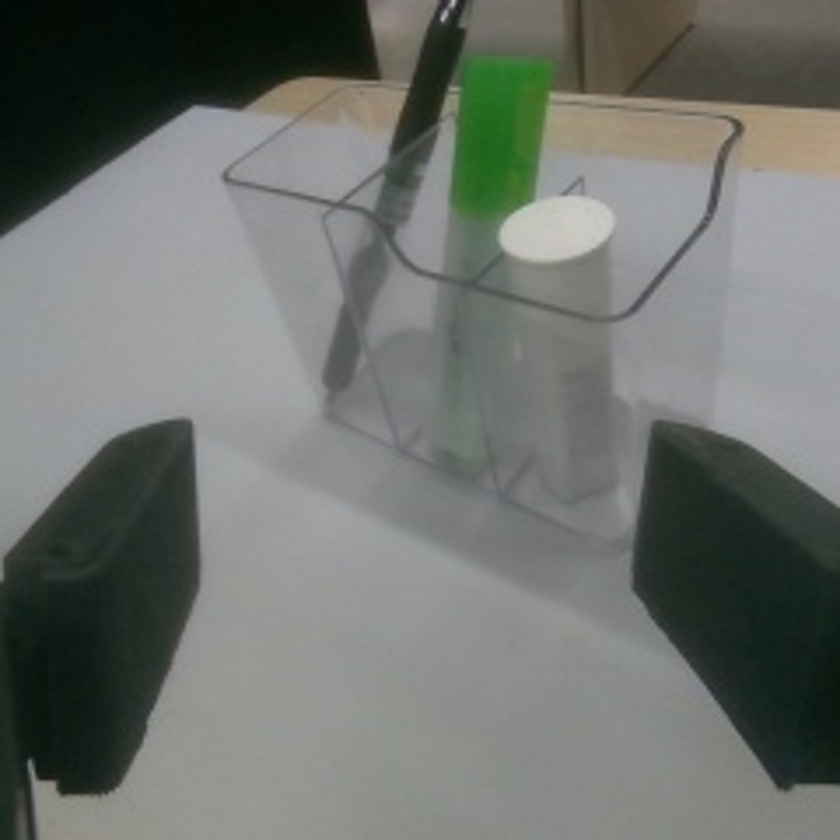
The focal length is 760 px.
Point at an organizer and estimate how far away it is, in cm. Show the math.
Position in the image: (439, 383)
Opposite edges: (273, 294), (719, 337)
Span in pixels = sqrt((719 - 273)^2 + (337 - 294)^2) = 448 px
Real span: about 13.2 cm
Depth = focal length * real span / span in pixels = 760 * 13.2 / 448 = 22.4 cm
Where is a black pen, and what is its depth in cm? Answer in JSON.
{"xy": [428, 113], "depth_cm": 21.7}
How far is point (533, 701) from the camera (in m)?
0.195
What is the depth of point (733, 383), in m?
0.252
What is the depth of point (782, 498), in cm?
7.8
